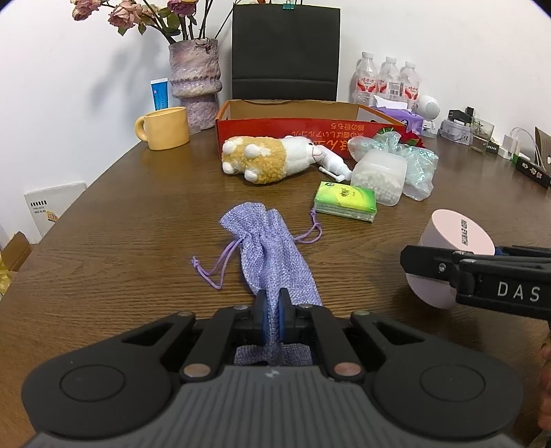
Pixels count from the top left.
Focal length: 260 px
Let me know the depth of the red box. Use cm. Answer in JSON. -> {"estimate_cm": 38.2}
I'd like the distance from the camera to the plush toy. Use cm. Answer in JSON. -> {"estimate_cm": 30.4}
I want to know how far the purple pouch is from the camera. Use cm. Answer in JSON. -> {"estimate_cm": 17.2}
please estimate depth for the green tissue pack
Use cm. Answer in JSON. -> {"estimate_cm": 26.1}
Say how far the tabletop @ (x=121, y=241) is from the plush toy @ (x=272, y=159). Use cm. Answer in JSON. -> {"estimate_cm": 19.9}
